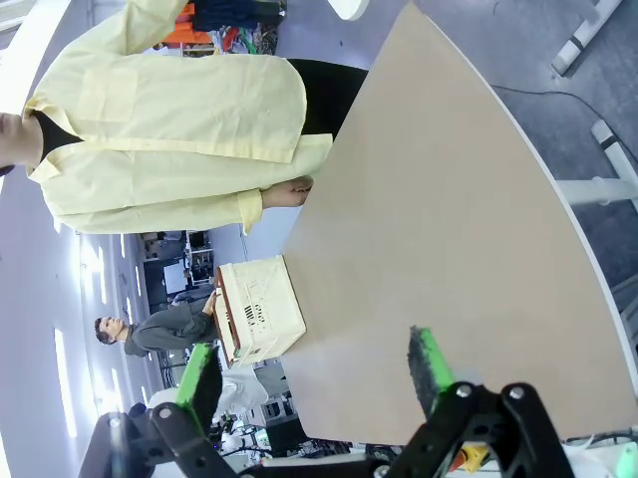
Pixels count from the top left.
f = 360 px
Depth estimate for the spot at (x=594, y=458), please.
Roughly 33.9 centimeters.
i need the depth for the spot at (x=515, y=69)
Maybe 103.2 centimeters.
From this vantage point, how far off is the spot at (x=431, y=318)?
Its depth is about 51.1 centimeters.
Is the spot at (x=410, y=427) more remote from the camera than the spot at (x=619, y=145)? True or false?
false
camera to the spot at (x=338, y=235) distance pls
About 74.1 centimeters.
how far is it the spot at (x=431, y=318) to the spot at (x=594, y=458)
Estimated: 35.4 centimeters.
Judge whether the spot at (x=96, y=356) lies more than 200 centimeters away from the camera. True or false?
true
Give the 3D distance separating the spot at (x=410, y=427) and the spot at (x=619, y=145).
Best guess: 96.2 centimeters.
